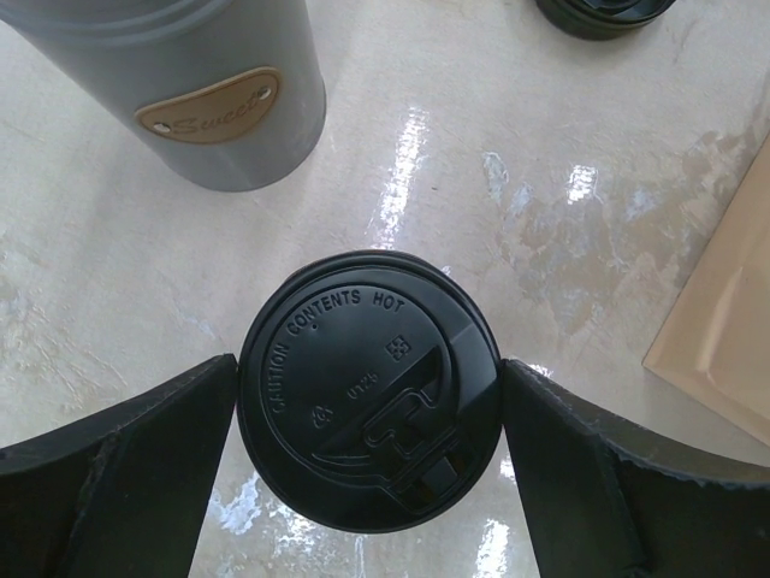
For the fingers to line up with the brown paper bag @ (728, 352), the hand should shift 0.203 m right.
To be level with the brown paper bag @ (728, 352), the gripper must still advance 0.071 m.
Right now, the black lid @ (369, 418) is 0.016 m from the gripper tips.
